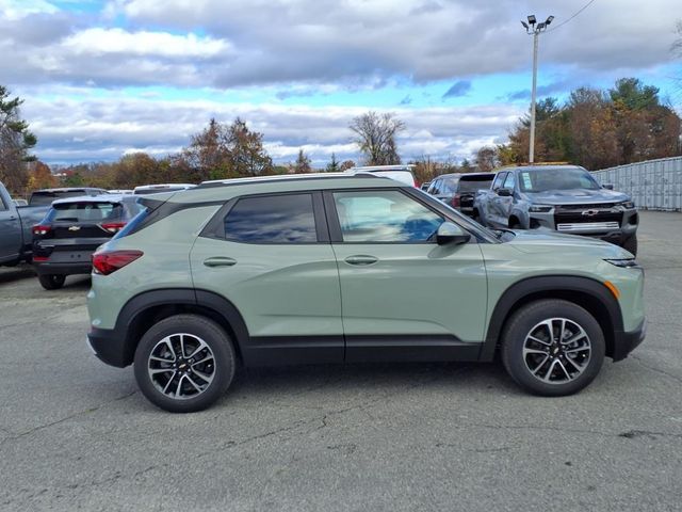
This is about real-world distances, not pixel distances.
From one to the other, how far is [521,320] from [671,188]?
81.6 feet

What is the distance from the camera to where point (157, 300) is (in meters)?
4.32

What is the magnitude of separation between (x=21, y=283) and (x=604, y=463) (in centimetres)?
1133

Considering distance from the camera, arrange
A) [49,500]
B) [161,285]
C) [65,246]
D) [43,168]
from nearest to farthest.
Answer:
1. [49,500]
2. [161,285]
3. [65,246]
4. [43,168]

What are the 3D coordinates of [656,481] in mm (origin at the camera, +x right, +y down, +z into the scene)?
(1708, 1218, 3232)

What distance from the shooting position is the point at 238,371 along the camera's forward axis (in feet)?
17.6

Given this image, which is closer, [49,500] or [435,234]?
[49,500]

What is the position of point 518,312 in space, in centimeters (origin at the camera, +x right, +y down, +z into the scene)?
(131, 41, 442)

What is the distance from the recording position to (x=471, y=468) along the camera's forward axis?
3.45 meters

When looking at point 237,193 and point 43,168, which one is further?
point 43,168

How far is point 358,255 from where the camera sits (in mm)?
4352

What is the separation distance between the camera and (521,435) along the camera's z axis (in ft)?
12.6

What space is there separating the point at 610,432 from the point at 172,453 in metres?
2.80

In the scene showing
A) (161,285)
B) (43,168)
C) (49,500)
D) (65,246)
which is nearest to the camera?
(49,500)

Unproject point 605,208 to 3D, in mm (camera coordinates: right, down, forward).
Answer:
(4349, -779, 9820)

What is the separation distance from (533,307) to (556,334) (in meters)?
0.27

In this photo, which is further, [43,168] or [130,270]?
[43,168]

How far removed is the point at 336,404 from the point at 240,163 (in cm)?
6081

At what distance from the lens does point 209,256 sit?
14.3 feet

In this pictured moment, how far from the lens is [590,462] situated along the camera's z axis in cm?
347

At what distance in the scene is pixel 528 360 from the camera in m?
4.42

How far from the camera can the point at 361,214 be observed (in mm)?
4543

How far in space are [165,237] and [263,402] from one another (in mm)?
1457
